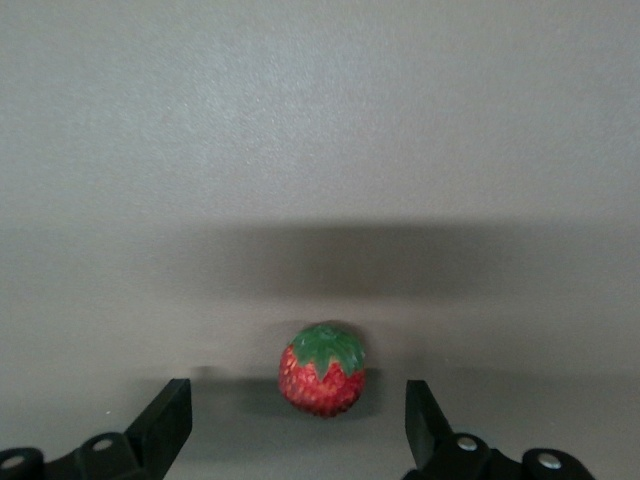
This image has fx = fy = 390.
- the strawberry depth estimate: 140 mm
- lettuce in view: false
- measured distance pixel (16,390) to pixel (583,374): 235 mm
